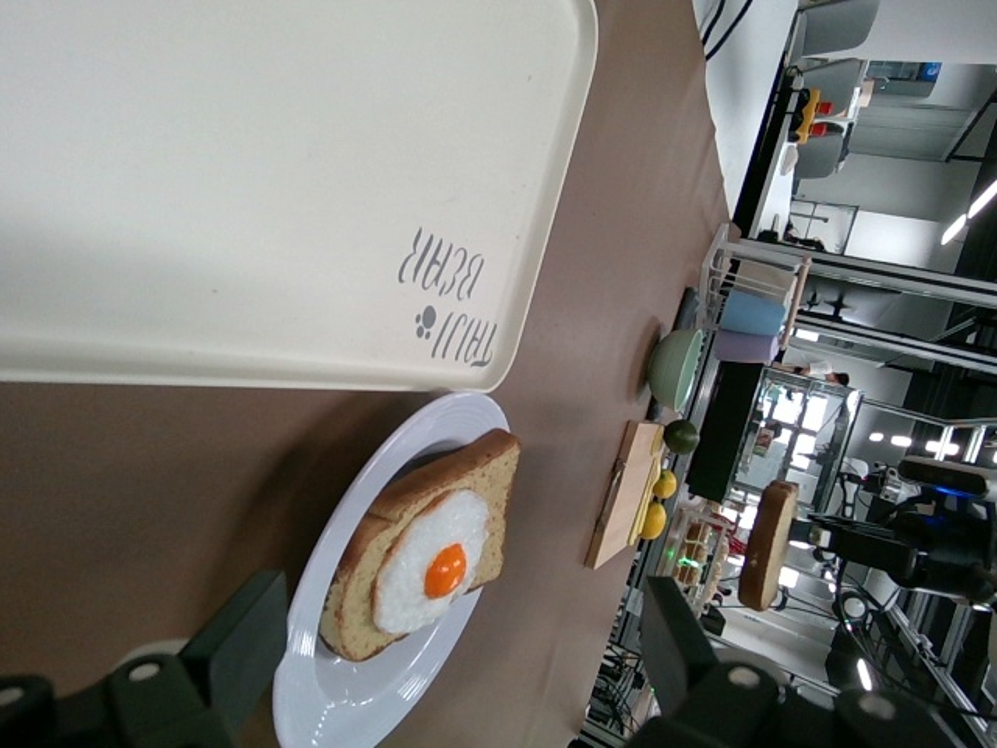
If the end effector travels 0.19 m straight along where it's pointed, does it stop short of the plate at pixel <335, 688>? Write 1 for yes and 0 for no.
0
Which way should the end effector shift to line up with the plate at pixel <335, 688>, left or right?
Confirmed: left.
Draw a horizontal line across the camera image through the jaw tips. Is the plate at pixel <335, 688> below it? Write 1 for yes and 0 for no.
1.
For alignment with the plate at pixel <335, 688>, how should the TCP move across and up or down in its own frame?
Move 0.080 m to the left and 0.117 m down.
